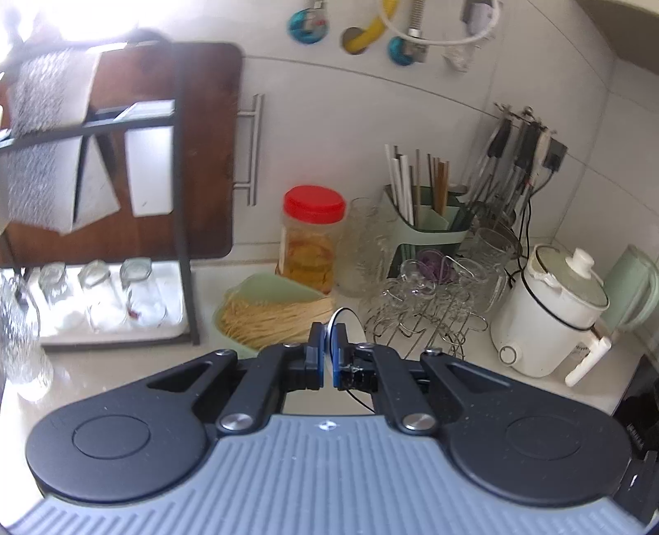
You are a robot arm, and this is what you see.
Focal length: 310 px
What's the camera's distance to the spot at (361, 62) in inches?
About 15.7 in

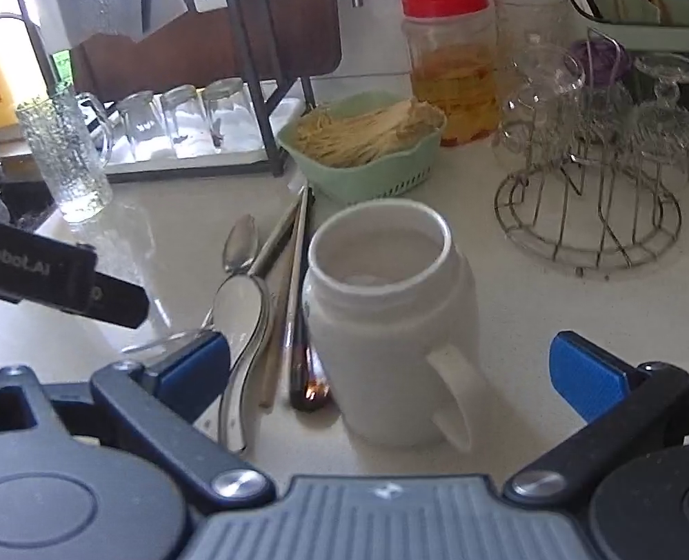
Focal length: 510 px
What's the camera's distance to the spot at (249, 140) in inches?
About 22.9 in

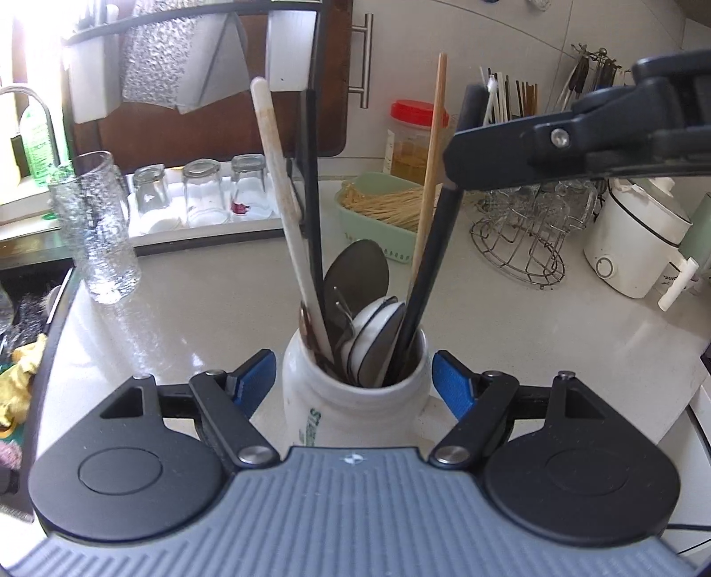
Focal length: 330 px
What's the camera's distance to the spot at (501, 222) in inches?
About 20.5 in

